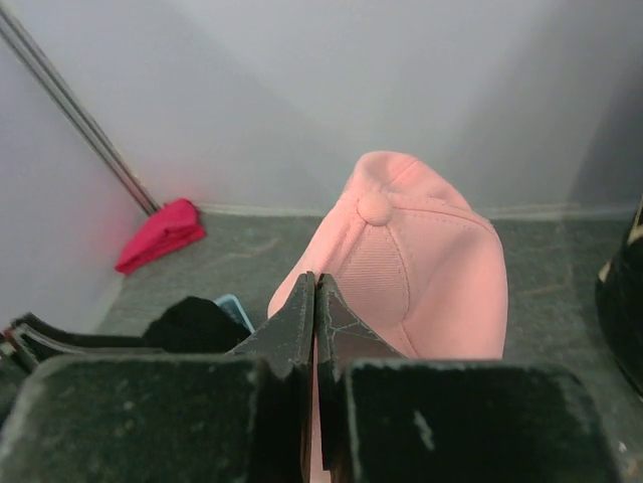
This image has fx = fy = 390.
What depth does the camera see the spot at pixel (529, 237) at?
71 cm
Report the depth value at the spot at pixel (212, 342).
55 cm
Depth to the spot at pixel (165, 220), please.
91 cm
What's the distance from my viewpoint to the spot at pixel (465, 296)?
17 cm
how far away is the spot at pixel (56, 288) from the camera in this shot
81 cm
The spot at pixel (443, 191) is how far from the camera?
18 cm
